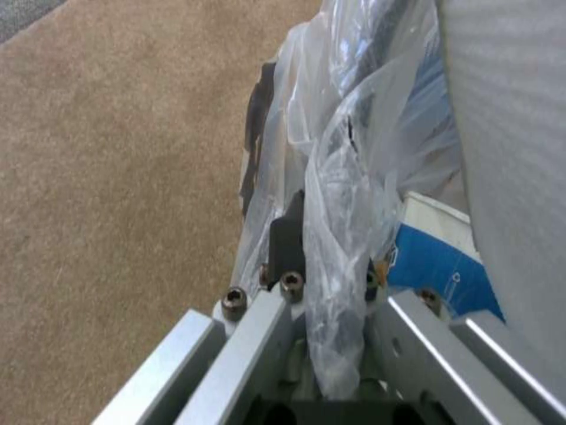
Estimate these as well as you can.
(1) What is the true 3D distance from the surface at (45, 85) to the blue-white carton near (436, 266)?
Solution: 541 millimeters.
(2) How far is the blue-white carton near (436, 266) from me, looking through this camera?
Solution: 226 millimeters.
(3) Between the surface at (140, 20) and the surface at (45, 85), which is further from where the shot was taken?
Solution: The surface at (140, 20).
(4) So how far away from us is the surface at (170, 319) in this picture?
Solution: 353 millimeters.
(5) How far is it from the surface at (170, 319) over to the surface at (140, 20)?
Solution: 427 millimeters.
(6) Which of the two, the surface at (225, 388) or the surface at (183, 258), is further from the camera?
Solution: The surface at (183, 258).
